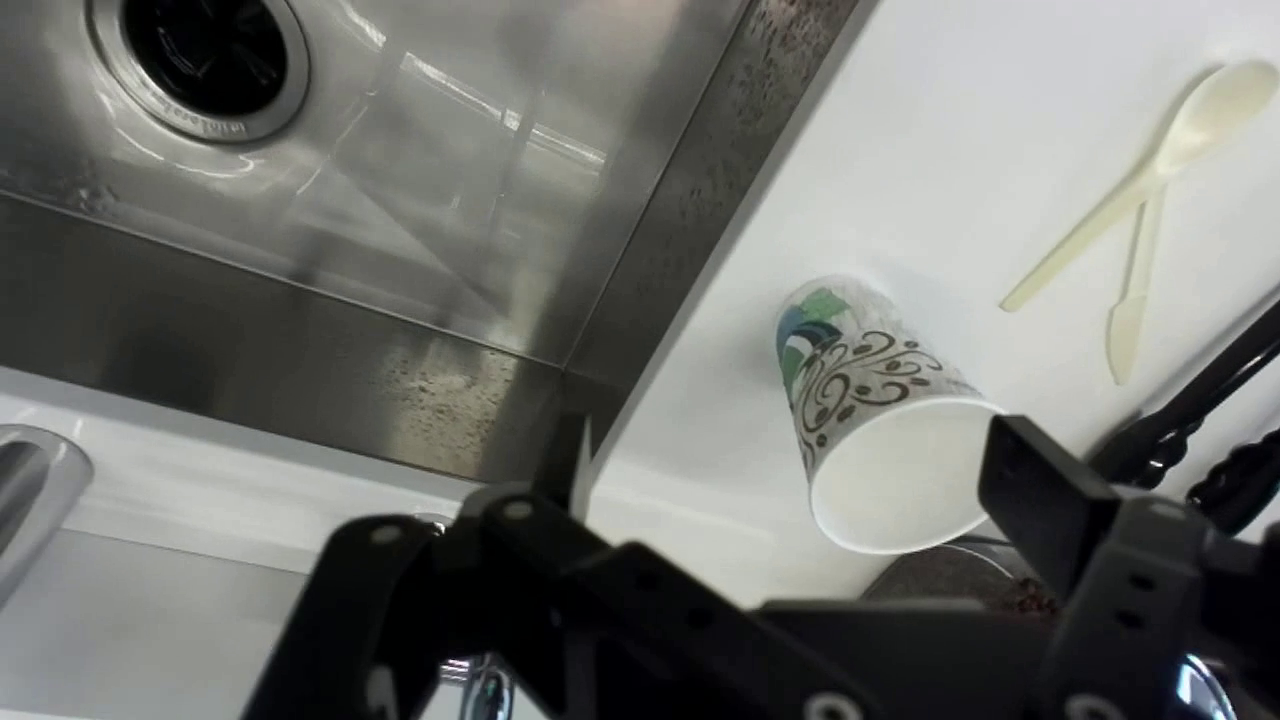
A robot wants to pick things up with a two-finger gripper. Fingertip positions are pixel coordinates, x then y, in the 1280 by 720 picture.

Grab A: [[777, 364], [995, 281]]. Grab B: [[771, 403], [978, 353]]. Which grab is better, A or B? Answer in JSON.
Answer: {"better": "B", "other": "slips"}

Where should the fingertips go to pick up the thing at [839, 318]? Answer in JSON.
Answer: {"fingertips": [[770, 452], [971, 354]]}

